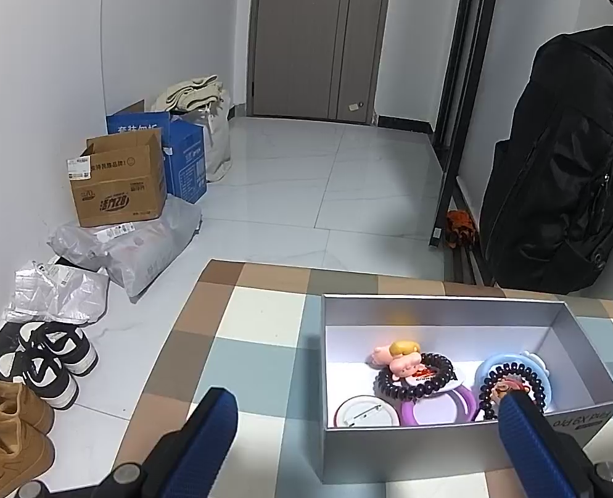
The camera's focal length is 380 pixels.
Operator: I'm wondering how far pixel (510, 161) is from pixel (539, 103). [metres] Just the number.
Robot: 0.117
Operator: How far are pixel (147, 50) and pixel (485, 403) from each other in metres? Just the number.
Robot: 1.606
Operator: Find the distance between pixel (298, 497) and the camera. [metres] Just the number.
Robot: 0.180
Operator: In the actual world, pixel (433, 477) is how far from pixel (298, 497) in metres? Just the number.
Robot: 0.081
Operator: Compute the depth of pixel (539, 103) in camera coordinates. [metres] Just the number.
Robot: 0.469
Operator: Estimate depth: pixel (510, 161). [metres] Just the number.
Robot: 0.552
